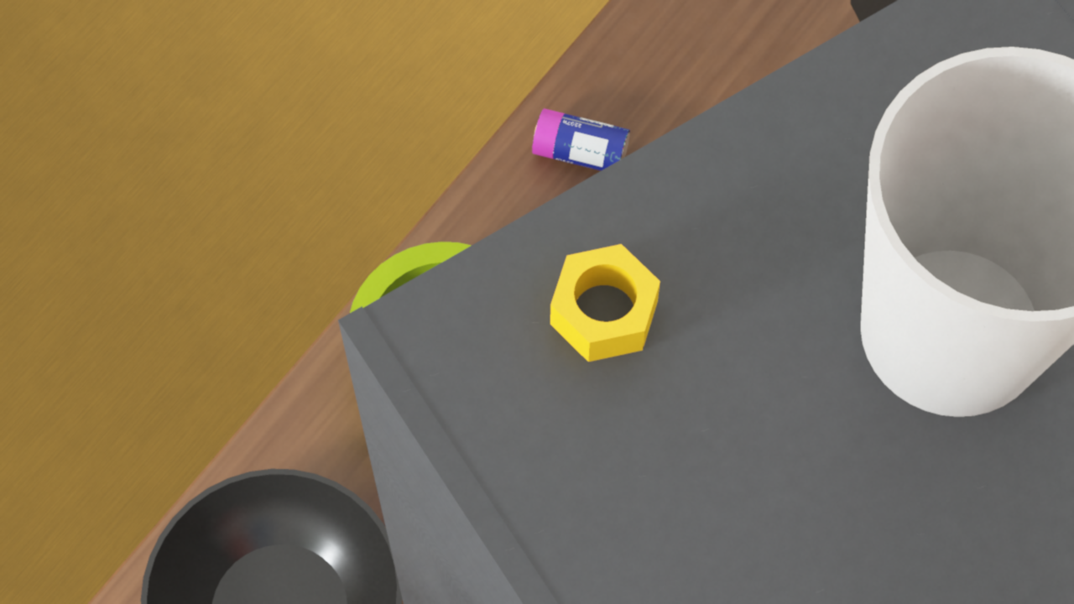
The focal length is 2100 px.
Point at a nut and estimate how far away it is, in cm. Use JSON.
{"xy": [604, 273], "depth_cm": 70.0}
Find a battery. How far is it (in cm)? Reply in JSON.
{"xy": [579, 140], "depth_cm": 116.0}
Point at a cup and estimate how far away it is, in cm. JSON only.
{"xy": [973, 230], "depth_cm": 69.8}
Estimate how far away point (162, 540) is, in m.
1.06
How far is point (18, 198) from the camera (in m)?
2.08
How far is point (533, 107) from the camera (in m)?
1.20
